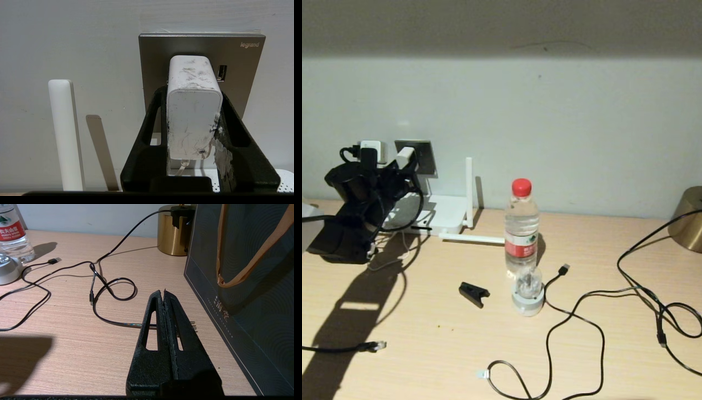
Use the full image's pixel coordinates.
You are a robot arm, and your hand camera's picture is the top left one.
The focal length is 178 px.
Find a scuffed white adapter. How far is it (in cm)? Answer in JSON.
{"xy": [194, 109], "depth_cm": 10.1}
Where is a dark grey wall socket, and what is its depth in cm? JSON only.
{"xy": [244, 62], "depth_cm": 13.5}
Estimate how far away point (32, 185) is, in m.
0.222
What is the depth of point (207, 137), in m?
0.114
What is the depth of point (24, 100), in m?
0.157
